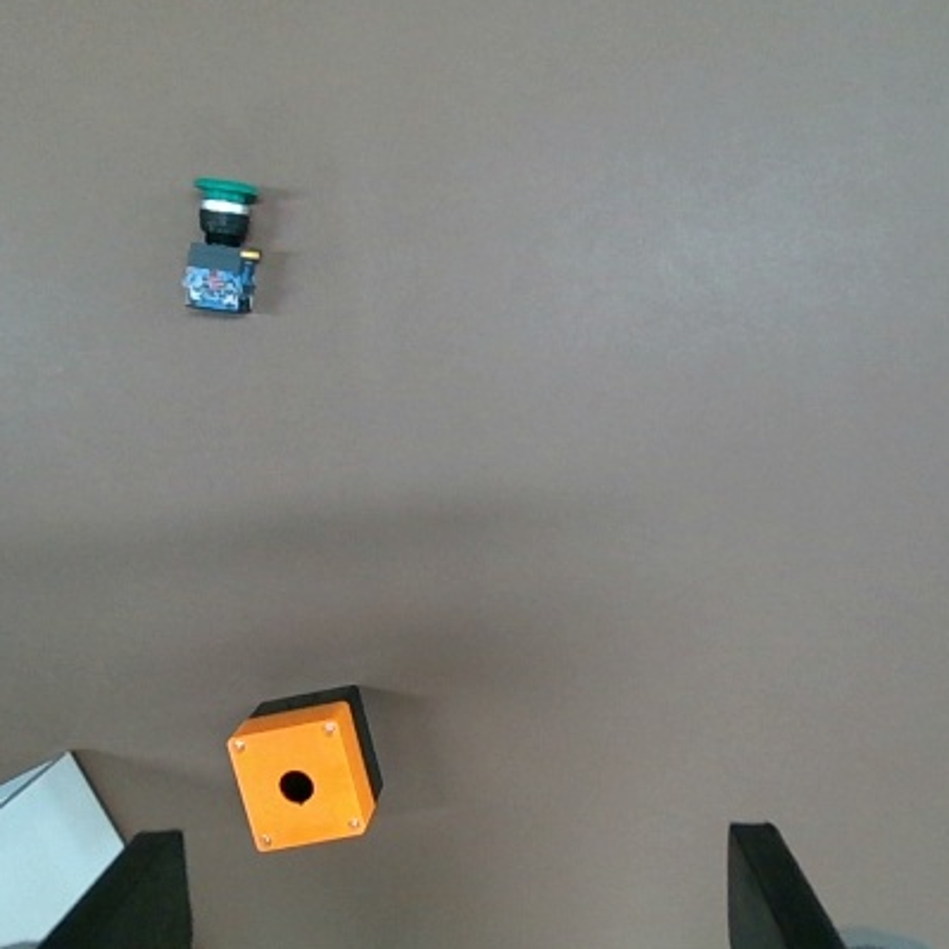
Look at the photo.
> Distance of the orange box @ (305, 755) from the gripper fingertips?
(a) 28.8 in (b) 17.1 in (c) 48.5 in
b
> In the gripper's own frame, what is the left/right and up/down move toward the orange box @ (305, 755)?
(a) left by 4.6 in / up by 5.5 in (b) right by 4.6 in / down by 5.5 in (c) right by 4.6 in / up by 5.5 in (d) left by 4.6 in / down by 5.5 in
d
